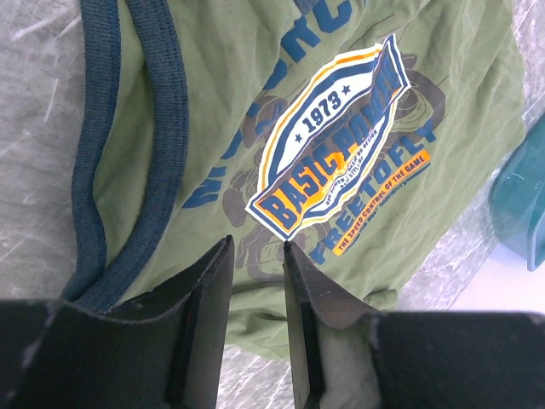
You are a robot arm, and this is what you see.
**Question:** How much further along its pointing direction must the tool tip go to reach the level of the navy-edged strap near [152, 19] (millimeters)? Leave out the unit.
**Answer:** 71

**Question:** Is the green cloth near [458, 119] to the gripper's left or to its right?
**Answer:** right

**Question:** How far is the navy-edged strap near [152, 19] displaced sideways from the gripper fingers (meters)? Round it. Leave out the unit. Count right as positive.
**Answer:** -0.05

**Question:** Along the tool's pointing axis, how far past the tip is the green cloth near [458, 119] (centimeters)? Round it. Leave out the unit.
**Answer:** 24

